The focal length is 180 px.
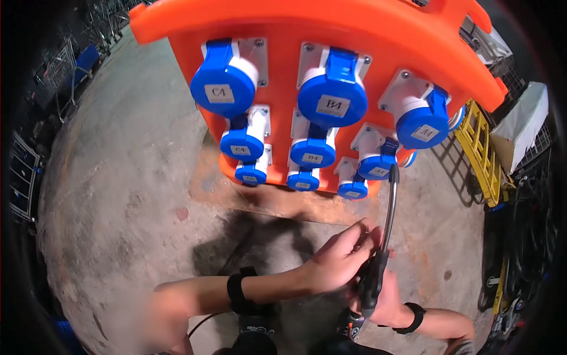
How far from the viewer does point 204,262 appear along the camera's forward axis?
53.3cm

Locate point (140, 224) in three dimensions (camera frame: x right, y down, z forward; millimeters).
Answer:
(-596, 174, 554)

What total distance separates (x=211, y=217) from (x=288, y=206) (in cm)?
28.9

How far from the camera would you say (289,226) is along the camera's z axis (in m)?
0.606

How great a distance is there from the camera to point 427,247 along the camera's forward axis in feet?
1.934

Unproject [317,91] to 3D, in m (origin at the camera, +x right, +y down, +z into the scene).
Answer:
(0.027, -0.076, 0.139)

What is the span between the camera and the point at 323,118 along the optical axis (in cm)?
17.2

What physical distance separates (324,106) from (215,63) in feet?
0.345

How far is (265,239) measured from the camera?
1.934ft

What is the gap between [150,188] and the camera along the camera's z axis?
612mm

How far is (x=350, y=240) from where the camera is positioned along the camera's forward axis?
203 millimetres

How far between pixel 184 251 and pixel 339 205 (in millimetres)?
549

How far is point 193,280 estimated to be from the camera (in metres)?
0.209

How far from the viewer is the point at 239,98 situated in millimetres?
157

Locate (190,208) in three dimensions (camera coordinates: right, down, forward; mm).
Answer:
(-351, 97, 600)
